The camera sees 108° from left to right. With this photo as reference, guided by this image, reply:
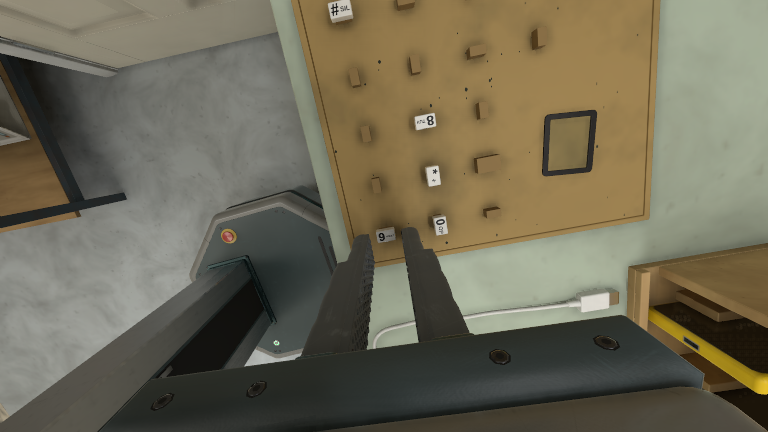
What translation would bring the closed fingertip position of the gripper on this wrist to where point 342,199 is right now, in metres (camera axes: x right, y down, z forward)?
(-0.035, -0.035, 0.013)

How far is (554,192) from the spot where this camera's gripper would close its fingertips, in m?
0.136

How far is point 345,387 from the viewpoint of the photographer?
0.064 meters

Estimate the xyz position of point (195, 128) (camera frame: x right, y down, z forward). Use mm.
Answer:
(-695, -323, 1036)

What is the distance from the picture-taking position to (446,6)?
186 millimetres

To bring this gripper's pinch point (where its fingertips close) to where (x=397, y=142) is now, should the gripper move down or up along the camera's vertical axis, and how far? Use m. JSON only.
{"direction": "up", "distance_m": 0.077}

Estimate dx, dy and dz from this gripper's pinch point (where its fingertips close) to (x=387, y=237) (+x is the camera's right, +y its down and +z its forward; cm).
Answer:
(0.0, -0.6, 0.6)

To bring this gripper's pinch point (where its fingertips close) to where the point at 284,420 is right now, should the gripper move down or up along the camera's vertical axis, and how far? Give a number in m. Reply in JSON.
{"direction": "down", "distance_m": 0.021}

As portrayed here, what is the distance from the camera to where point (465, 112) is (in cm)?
20.3

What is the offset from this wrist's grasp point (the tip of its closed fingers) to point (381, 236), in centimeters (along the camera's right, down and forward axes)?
(-0.5, -0.7, 0.6)

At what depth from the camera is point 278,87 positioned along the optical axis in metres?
0.998

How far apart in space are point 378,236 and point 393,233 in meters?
0.012

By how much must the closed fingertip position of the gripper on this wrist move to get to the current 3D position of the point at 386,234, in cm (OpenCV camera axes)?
(-0.1, -0.8, 0.5)

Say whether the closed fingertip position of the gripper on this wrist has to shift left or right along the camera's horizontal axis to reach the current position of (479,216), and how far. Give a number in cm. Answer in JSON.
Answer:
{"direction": "right", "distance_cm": 7.3}

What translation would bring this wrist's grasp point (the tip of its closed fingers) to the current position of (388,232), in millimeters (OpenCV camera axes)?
(1, -10, 5)

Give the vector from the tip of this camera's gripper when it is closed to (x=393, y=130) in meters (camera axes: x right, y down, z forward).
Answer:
(0.004, -0.085, 0.000)

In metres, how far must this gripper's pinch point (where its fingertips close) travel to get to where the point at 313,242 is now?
0.704

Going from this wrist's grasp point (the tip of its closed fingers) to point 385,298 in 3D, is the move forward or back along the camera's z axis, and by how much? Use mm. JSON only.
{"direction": "forward", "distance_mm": 40}
